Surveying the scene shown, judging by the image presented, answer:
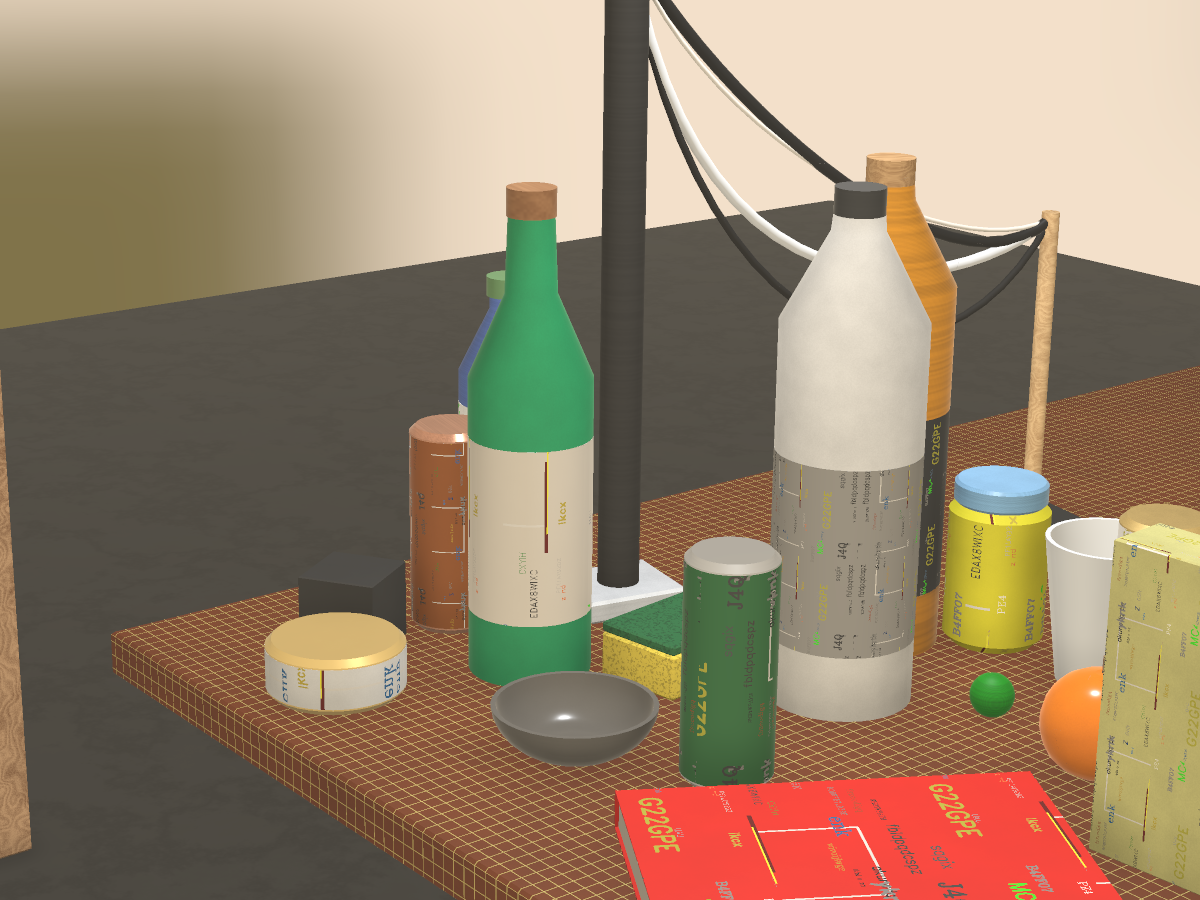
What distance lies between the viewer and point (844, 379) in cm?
132.4

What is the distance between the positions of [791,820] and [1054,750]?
0.582 feet

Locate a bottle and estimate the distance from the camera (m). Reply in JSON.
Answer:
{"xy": [530, 465], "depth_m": 1.384}

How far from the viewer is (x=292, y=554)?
14.330ft

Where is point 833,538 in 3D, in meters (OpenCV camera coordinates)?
(0.134, 0.051, 1.353)

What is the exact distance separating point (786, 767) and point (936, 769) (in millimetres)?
84

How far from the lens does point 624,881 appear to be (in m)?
1.192

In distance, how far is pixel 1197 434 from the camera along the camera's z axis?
1956mm

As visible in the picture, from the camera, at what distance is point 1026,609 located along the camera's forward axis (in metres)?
1.478

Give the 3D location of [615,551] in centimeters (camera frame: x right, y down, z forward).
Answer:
(1.0, 6.7, 154.4)

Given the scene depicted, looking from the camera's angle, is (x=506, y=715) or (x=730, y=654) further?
(x=506, y=715)

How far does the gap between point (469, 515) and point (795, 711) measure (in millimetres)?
228

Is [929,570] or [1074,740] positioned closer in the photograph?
[1074,740]

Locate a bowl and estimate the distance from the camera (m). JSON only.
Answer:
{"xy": [574, 716], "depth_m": 1.370}

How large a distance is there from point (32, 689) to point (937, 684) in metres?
2.574

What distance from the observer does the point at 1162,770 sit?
1186 millimetres

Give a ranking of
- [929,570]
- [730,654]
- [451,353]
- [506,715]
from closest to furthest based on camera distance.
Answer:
[730,654]
[506,715]
[929,570]
[451,353]

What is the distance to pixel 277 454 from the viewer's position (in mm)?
4956

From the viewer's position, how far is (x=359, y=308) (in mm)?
6184
